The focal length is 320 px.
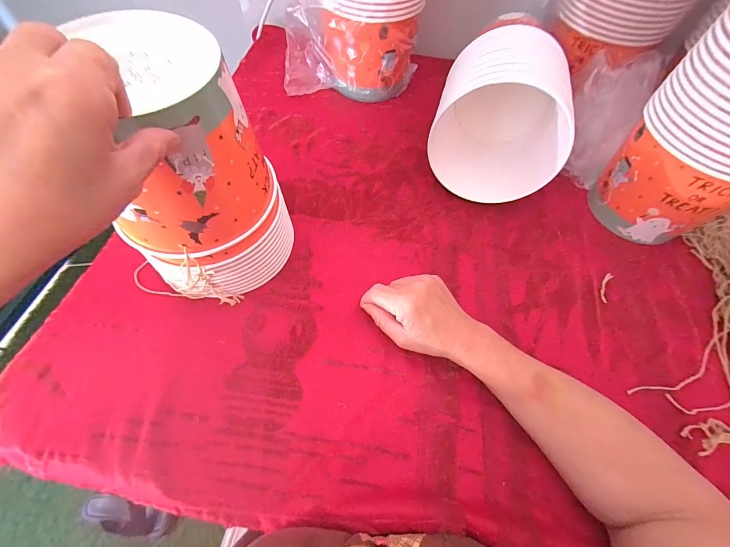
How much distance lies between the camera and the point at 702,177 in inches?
13.47

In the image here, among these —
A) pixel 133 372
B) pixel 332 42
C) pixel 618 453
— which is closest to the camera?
pixel 618 453

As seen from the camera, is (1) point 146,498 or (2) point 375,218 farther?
(2) point 375,218

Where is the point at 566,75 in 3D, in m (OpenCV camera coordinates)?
(0.258, -0.253, 0.406)

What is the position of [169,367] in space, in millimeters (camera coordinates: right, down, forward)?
(-211, 102, 342)

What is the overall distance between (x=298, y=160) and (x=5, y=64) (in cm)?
38.5

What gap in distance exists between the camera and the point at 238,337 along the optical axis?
0.360 m

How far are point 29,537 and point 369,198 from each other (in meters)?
1.380

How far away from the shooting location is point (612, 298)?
40.5 cm

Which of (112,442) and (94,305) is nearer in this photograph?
(112,442)

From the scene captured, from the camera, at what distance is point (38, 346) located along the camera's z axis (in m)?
0.343

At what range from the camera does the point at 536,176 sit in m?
0.422

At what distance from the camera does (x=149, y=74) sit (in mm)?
231

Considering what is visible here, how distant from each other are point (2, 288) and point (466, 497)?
358 millimetres

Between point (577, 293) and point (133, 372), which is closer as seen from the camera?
point (133, 372)

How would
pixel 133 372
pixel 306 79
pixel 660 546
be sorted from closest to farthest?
pixel 660 546 < pixel 133 372 < pixel 306 79

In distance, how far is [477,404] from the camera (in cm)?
33.6

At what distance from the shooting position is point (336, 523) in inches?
10.60

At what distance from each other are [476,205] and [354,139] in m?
0.233

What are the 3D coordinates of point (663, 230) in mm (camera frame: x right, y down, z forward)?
(394, -57, 419)

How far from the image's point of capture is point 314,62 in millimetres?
565

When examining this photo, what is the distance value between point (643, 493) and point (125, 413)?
0.462m

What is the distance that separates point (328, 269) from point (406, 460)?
22.6cm
